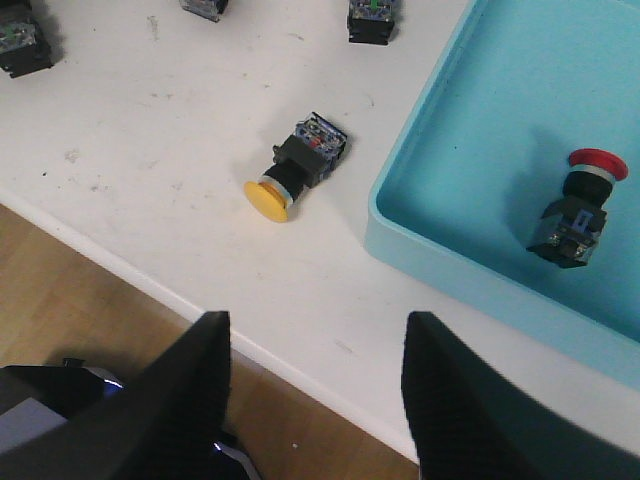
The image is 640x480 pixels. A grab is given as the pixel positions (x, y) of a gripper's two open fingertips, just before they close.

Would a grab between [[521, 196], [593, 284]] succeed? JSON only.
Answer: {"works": true}

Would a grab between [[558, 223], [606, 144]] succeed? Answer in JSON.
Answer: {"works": false, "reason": "finger_hits_object"}

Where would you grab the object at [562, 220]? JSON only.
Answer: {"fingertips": [[525, 184], [611, 246]]}

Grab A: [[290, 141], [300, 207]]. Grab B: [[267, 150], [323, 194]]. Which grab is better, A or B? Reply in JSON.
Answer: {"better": "B", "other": "too_narrow"}

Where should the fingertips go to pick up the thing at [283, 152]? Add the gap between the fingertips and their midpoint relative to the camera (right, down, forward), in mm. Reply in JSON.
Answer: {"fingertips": [[265, 155], [325, 192]], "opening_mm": 53, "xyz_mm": [-16, -40, 364]}

